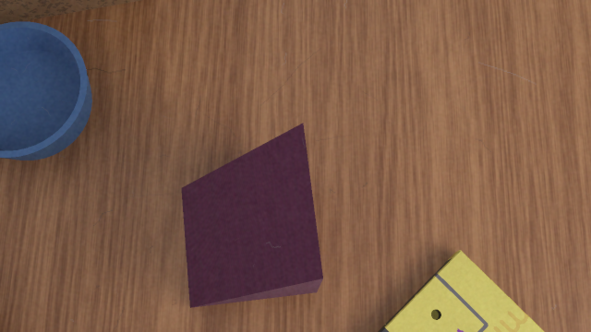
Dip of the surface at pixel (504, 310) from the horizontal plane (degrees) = 0
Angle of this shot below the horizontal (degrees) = 75
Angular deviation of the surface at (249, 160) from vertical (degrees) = 37
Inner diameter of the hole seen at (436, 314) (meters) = 0.005
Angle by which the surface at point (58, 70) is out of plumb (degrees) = 90
